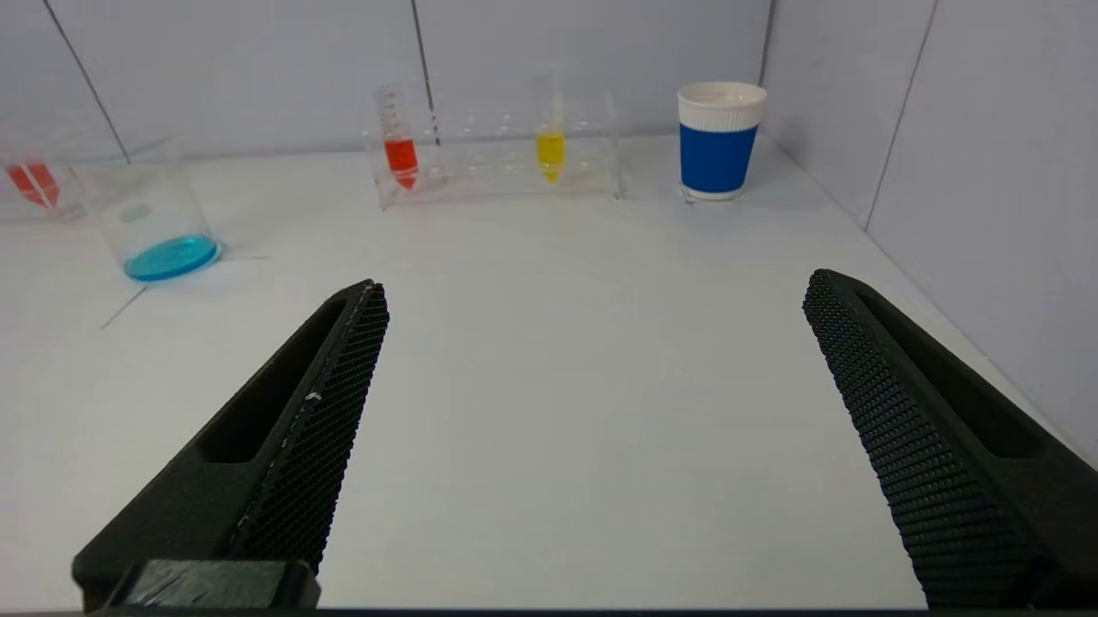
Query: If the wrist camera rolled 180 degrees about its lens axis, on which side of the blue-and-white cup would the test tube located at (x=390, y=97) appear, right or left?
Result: Right
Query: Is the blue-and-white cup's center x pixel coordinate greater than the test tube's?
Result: Yes
